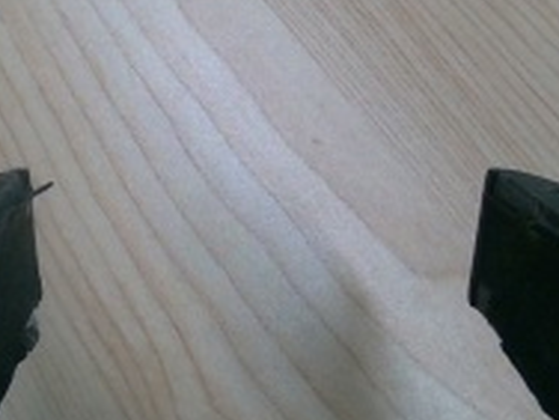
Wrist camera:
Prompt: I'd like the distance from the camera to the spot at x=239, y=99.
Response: Depth: 16.2 centimetres.

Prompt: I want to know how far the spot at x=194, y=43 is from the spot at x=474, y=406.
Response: Around 10.8 centimetres.

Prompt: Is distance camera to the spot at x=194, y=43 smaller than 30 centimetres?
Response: yep

